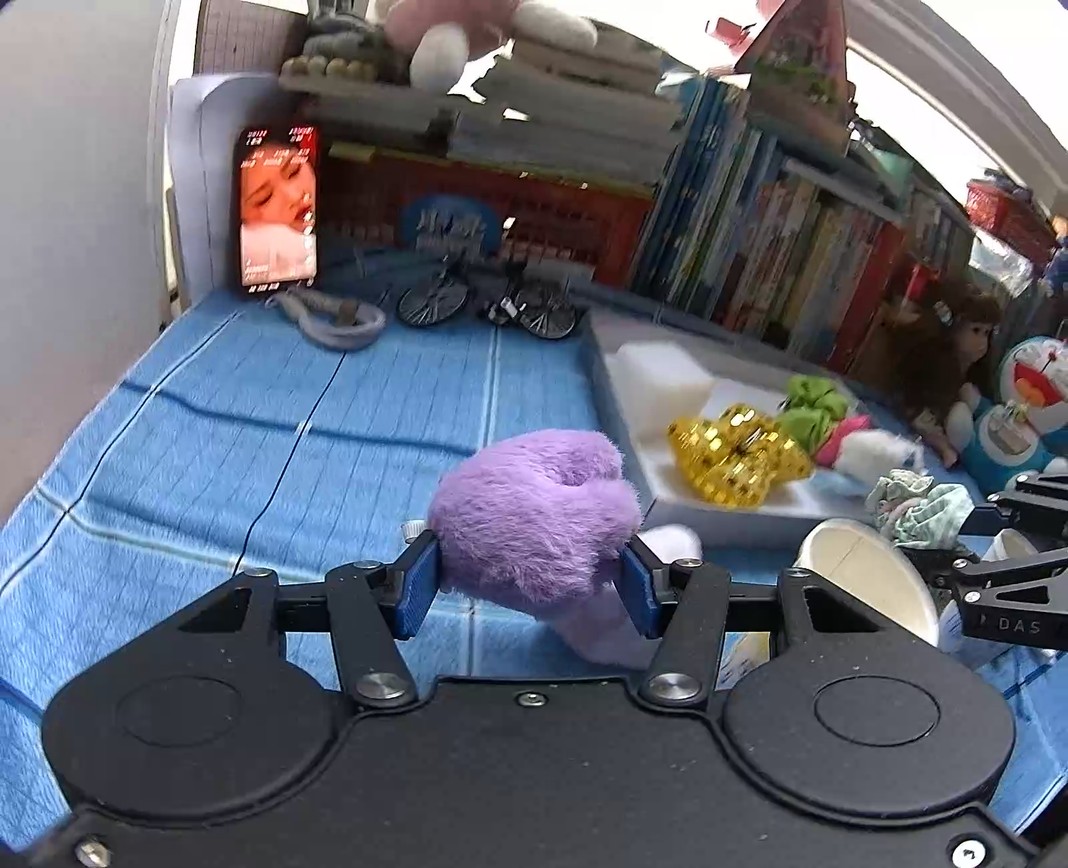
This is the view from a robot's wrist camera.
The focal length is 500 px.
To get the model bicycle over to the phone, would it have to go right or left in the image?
Left
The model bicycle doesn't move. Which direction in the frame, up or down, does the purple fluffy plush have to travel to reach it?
Up
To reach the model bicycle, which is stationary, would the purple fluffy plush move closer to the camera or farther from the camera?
Farther
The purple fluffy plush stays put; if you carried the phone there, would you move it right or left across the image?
Right
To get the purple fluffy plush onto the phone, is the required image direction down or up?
Up
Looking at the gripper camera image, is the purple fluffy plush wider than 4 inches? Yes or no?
No
